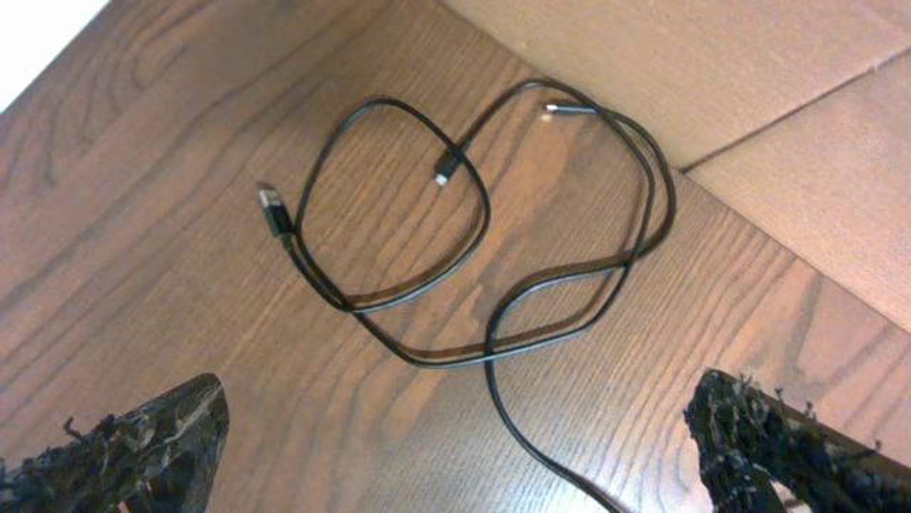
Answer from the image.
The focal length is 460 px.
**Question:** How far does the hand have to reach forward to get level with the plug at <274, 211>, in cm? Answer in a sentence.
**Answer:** The approach-axis offset between the TCP and the plug at <274, 211> is 22.6 cm.

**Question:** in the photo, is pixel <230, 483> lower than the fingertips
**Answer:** Yes.

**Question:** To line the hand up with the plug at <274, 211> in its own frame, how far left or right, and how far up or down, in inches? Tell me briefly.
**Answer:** Go 4.8 in to the left and 1.3 in down.

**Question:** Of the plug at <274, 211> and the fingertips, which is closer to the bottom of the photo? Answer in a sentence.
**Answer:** The fingertips are closer to the bottom edge than the plug at <274, 211>.

